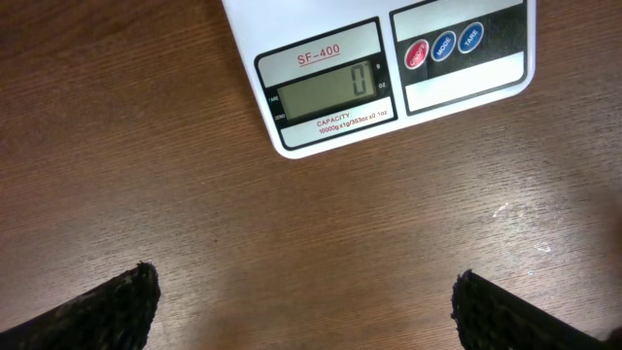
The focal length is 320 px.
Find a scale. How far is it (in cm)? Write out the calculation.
Location: (363, 67)
Edge pixels: (249, 79), (531, 79)
Size in pixels = 531 - 249 = 282 px
True size ≈ 15.6 cm
Distance = focal length * true size / size in pixels = 320 * 15.6 / 282 = 17.7 cm
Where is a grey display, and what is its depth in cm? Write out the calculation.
Location: (344, 86)
Edge pixels: (282, 103), (372, 77)
Size in pixels = sqrt((372 - 282)^2 + (103 - 77)^2) = 94 px
True size ≈ 5.2 cm
Distance = focal length * true size / size in pixels = 320 * 5.2 / 94 = 17.7 cm
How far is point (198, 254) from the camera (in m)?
0.227
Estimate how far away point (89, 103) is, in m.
0.196
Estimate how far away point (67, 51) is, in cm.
18.6
